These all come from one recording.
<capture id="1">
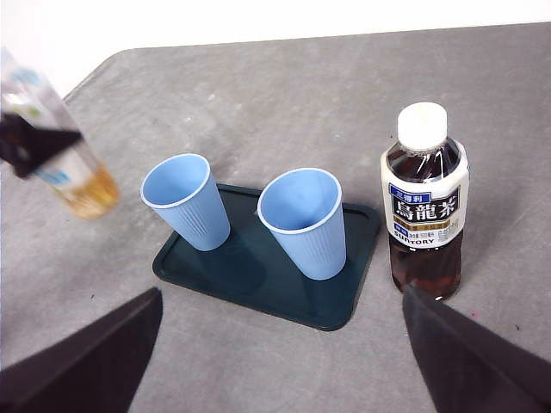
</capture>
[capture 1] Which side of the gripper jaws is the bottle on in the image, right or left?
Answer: right
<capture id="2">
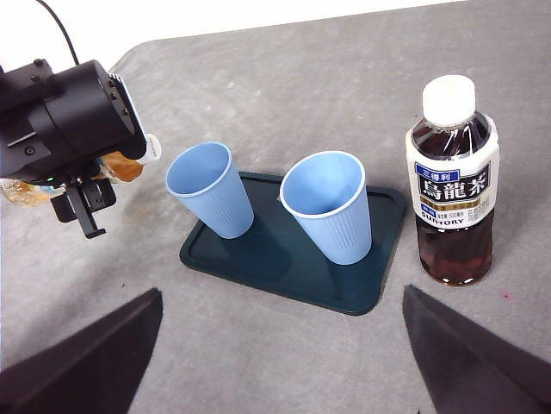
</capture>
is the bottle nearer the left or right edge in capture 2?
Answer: right
